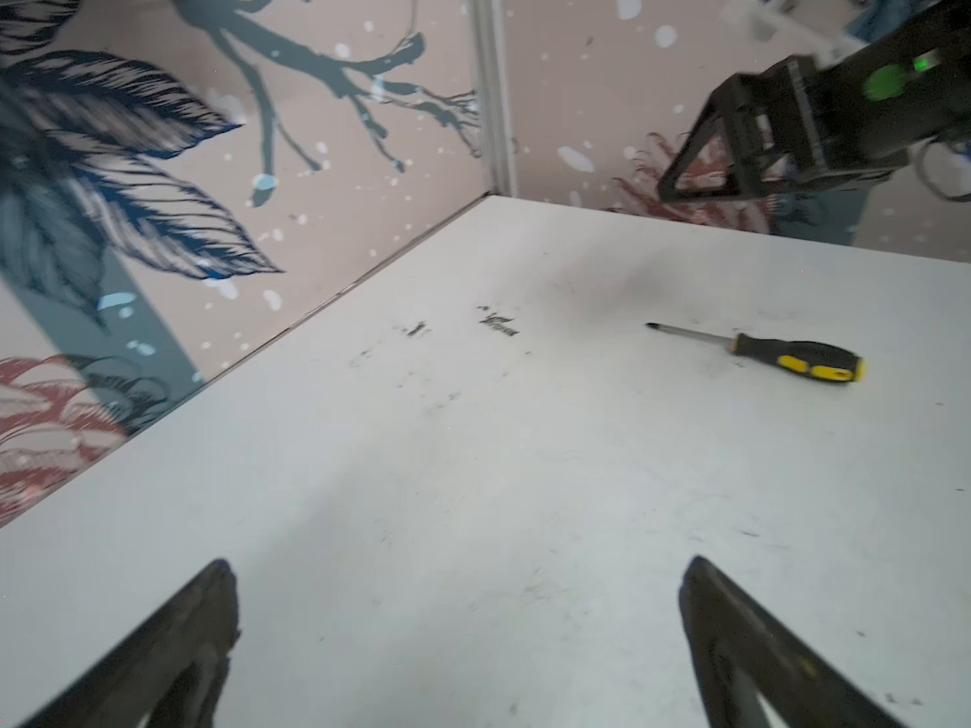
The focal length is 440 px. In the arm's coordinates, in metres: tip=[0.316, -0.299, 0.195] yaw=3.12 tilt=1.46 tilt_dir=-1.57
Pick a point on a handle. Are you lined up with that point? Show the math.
Handle: pixel (822, 362)
Going straight down, the gripper lands: below the picture
Offset right in the picture ≈ 0.261 m
Offset up in the picture ≈ 0.216 m
Picture right, in the arm's axes = (cos(yaw), sin(yaw)) = (cos(3.12), sin(3.12)) = (-1.000, 0.022)
Picture up, in the arm's axes = (-sin(yaw), cos(yaw)) = (-0.022, -1.000)
Move = offset right × picture right + offset up × picture up = 0.261 × (-1.000, 0.022) + 0.216 × (-0.022, -1.000) = (-0.266, -0.210) m
New position = tip + move = (0.316, -0.299) + (-0.266, -0.210) = (0.050, -0.509) m
Distance to move = √((-0.266)² + (-0.210)²) = 0.339 m
Lined up (within 0.02 m)? 0.339 ≥ 0.02, so no
